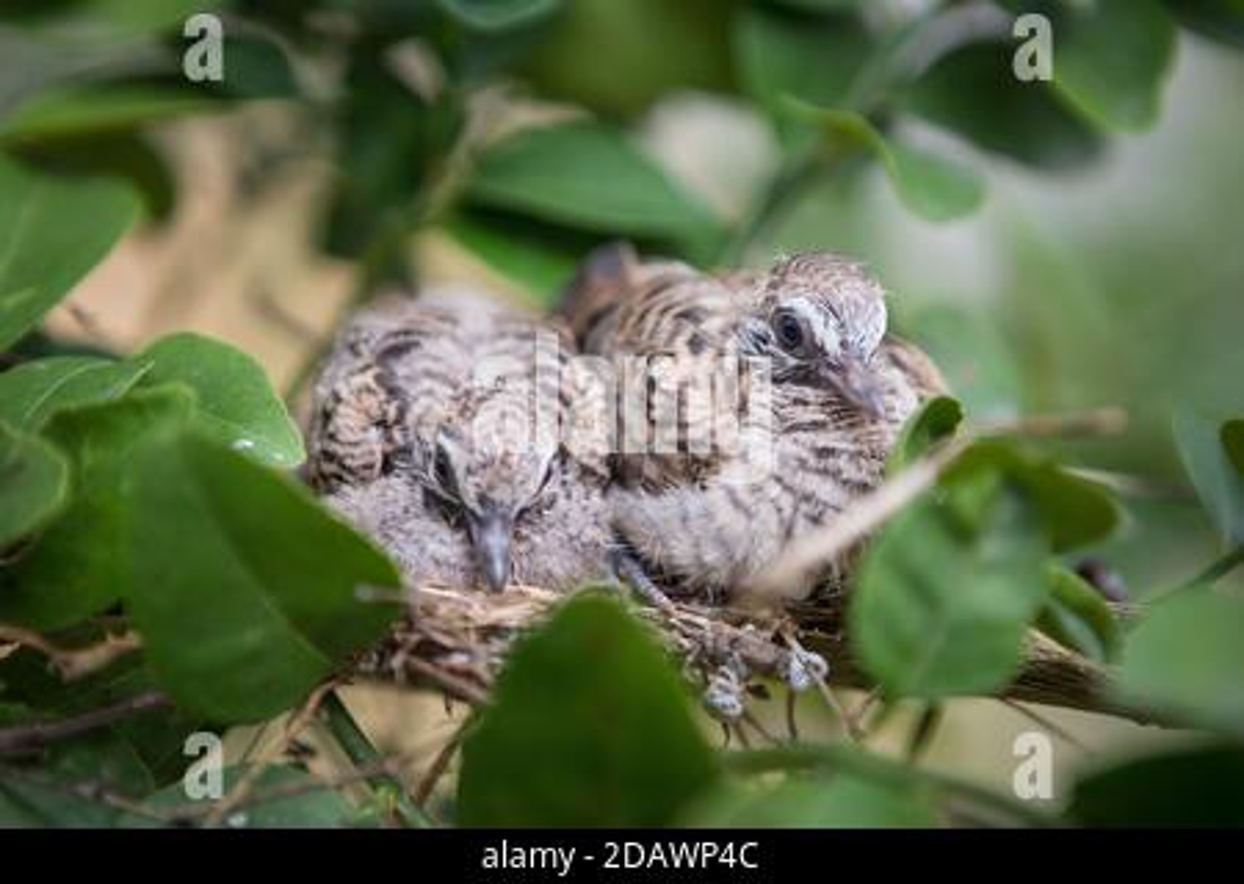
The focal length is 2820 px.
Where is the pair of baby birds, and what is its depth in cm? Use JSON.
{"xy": [565, 426], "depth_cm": 59.8}
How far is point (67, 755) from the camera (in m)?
0.477
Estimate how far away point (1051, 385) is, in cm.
70.4
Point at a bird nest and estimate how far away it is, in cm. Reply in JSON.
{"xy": [496, 620], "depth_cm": 52.8}
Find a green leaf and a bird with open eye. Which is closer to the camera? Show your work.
Green leaf: pixel (244, 581), depth ≈ 44.6 cm
Bird with open eye: pixel (794, 410), depth ≈ 58.4 cm
Compare the depths: 44.6 < 58.4
Closer to the camera: green leaf
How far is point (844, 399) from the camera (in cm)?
57.2
